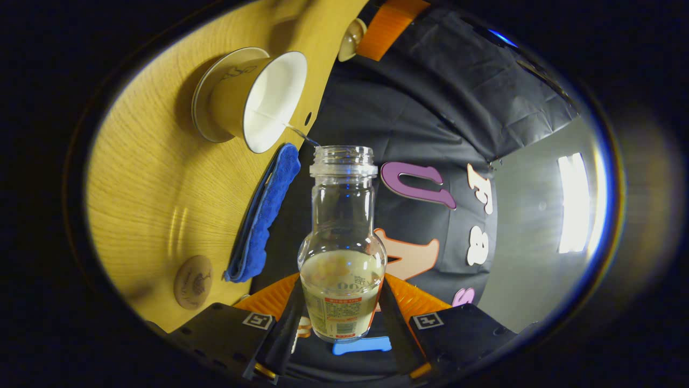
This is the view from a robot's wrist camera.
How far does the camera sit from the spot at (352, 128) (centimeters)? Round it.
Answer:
roughly 76 cm
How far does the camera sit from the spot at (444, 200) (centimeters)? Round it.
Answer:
roughly 70 cm
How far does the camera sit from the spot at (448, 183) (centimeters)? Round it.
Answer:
roughly 78 cm
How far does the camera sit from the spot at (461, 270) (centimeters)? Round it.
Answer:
roughly 65 cm
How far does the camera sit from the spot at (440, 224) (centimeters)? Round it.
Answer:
roughly 69 cm
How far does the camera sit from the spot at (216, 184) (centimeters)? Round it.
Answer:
roughly 18 cm
